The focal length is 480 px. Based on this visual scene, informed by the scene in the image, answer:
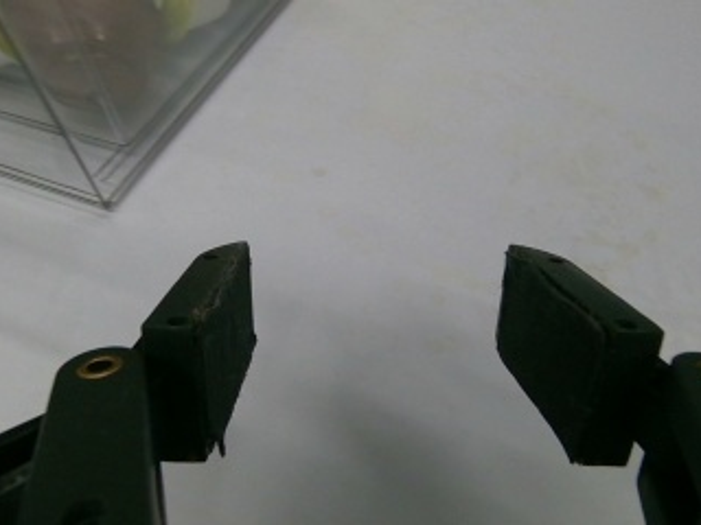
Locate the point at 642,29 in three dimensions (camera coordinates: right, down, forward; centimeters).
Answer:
(15.2, -12.2, 25.1)

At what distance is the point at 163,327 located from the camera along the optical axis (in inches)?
2.68

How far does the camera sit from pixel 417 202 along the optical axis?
177mm

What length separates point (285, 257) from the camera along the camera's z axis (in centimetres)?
16.1

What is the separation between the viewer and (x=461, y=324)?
0.488 feet

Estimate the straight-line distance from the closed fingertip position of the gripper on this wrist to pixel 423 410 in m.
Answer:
0.04

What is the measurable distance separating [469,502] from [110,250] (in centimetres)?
13.6

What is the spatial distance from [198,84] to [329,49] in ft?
0.22

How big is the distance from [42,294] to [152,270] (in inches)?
1.38

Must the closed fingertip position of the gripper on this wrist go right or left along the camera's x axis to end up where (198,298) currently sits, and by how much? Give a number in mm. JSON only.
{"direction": "left", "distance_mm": 30}

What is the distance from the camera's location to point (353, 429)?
13.0 cm

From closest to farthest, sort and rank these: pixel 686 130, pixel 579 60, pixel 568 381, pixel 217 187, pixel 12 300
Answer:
pixel 568 381 → pixel 12 300 → pixel 217 187 → pixel 686 130 → pixel 579 60

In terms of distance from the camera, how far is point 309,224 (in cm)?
17.0

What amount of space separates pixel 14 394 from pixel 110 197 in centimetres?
7.5

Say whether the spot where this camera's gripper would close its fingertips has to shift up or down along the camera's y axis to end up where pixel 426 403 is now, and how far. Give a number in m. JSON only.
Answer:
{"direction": "down", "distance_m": 0.033}

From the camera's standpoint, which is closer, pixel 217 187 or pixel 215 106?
pixel 217 187

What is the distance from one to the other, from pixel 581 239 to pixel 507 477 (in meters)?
0.09

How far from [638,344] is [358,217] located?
0.11m

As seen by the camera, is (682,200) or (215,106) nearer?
(682,200)

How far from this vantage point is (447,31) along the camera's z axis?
0.25m

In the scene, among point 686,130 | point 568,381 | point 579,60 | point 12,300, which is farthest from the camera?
point 579,60

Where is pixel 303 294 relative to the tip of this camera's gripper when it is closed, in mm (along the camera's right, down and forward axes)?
(-21, 4, 41)

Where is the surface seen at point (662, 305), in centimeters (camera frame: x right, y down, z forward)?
(10.0, 1.4, 15.4)

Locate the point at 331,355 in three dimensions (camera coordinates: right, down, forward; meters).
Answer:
(-0.006, 0.028, 0.142)

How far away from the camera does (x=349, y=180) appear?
0.18 meters

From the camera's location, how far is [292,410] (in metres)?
0.13

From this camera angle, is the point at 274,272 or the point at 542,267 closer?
the point at 542,267
